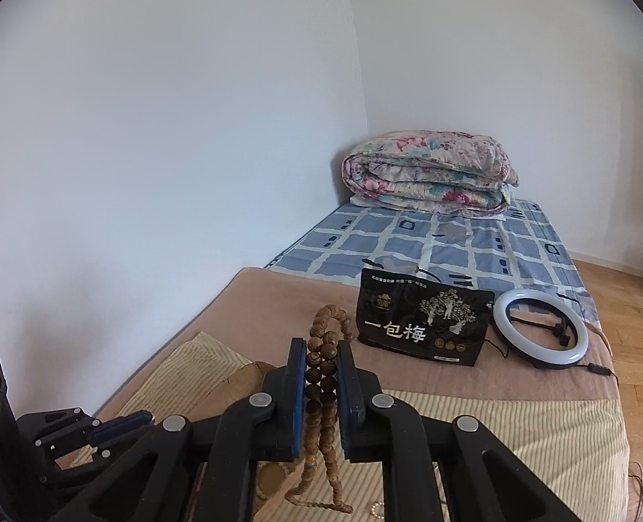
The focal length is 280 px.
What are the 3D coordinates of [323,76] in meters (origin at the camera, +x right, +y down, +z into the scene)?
(0.014, -0.784, 1.003)

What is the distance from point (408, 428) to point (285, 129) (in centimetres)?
93.6

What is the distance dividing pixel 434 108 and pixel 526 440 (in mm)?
1519

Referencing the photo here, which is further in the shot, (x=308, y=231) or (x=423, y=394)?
(x=308, y=231)

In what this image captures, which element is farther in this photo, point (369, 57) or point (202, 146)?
point (369, 57)

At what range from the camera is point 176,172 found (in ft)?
1.758

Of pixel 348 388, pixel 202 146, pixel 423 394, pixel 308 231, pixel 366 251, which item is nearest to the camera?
pixel 348 388

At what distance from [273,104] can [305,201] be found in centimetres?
38.5

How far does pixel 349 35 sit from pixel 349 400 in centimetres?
165.2

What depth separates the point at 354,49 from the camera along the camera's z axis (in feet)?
4.005

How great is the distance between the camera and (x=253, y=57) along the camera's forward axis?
25.50 inches

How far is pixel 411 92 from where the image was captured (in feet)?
4.199

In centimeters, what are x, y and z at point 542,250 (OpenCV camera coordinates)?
(79.6, -4.8, 77.3)

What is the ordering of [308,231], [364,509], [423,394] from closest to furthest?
[364,509] < [423,394] < [308,231]

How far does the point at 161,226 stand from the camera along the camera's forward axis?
529mm

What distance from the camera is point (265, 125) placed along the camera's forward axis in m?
0.766

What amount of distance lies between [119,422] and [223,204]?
2.017 feet

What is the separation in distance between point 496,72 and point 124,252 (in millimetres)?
1727

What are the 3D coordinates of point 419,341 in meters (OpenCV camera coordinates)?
(0.173, 0.139, 0.454)

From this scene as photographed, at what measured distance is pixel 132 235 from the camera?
1.530 ft

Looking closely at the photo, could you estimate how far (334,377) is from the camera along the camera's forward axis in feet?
0.356

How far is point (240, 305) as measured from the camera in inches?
25.82

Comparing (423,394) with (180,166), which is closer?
(423,394)
